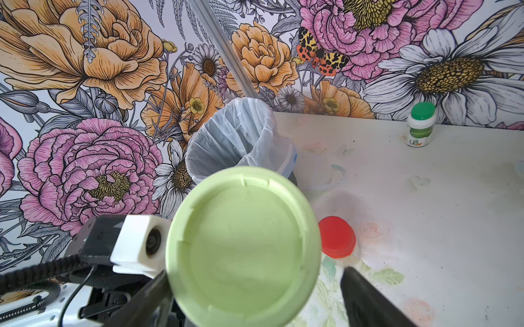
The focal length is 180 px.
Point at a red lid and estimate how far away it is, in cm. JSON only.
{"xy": [337, 234], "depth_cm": 34.2}
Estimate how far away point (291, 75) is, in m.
0.638
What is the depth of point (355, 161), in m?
0.537
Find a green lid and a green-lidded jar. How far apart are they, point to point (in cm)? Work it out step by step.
Green lid: at (243, 248), depth ≈ 9.3 cm
Green-lidded jar: at (423, 117), depth ≈ 40.7 cm
Offset across the image ≈ 40.4 cm
Depth offset = 40.7 − 9.3 = 31.4 cm
Total distance = √(offset across the image² + depth offset²) = √(40.4² + 31.4²) = 51.2 cm
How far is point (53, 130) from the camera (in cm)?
45.0
